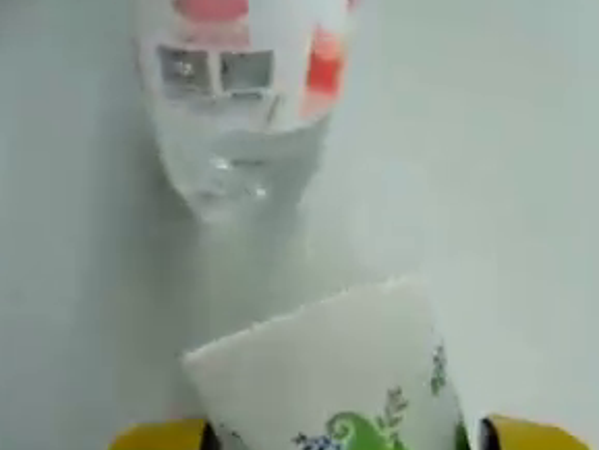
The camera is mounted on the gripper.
the surface at (59,229) z distance from camera: 6.2 inches
distance the surface at (450,179) to the surface at (384,57): 3.0 inches
closer to viewer the surface at (494,162) vs the surface at (401,11): the surface at (494,162)
the surface at (21,446) observed depth: 4.7 inches
3D dist the surface at (21,446) to the surface at (92,316): 2.3 inches
est. distance the surface at (59,229) to the surface at (494,162): 7.6 inches
